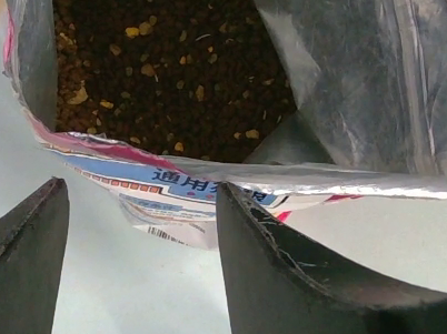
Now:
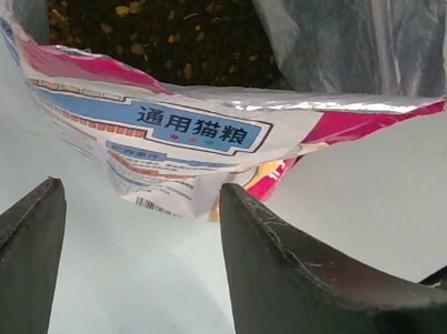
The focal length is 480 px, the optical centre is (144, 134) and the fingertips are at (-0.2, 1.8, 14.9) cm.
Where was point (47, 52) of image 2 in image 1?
[60, 139]
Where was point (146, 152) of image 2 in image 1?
[160, 204]
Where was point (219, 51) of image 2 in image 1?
[233, 74]
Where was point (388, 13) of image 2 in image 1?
[422, 76]
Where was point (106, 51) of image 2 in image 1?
[115, 79]
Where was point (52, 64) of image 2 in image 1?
[65, 144]
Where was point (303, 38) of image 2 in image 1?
[324, 81]
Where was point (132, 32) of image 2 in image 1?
[142, 53]
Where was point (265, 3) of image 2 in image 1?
[283, 38]
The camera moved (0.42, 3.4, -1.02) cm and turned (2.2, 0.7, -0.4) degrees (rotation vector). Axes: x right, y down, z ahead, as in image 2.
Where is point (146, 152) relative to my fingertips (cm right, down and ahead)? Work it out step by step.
In image 1: (160, 204)
Lens distortion: small
Corrected for the turn = (160, 204) rotated by (-2.2, -0.7, 0.4) degrees = (154, 223)
Parallax in y = 223 - 152 = 71 px
Pixels from centre = 223 - 134 = 89 px
Depth = (focal length * move down - pixels from centre * move ahead) / parallax = (480 * 3.4 - 89 * (-1.02)) / 71 = (1632 - (-90.78)) / 71 = 1722.78 / 71 = 24.3 cm
Right of the camera = (x - centre x) * depth / focal length = (146 - 144) * 24.3 / 480 = 0.1 cm
Down from the camera = (y - centre y) * depth / focal length = (152 - 134) * 24.3 / 480 = 0.9 cm
From the fingertips = (right, down, depth) - fingertips = (0.1, 0.9, 24.3) - (-0.2, 1.8, 14.9) = (0.3, -0.9, 9.4) cm
Would the fingertips close on that exact spot? no
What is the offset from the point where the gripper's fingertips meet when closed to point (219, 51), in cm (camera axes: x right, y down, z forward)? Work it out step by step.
In image 1: (233, 74)
Lens distortion: small
Corrected for the turn = (233, 74) rotated by (-2.2, -0.7, 0.4) degrees = (227, 93)
Parallax in y = 93 - 51 = 42 px
Pixels from centre = 93 - 134 = -41 px
Depth = (focal length * move down - pixels from centre * move ahead) / parallax = (480 * 3.4 - (-41) * (-1.02)) / 42 = (1632 - 41.82) / 42 = 1590.18 / 42 = 37.9 cm
Right of the camera = (x - centre x) * depth / focal length = (219 - 144) * 37.9 / 480 = 5.9 cm
Down from the camera = (y - centre y) * depth / focal length = (51 - 134) * 37.9 / 480 = -6.6 cm
From the fingertips = (right, down, depth) - fingertips = (5.9, -6.6, 37.9) - (-0.2, 1.8, 14.9) = (6.1, -8.4, 23.0) cm
Would the fingertips close on that exact spot? no
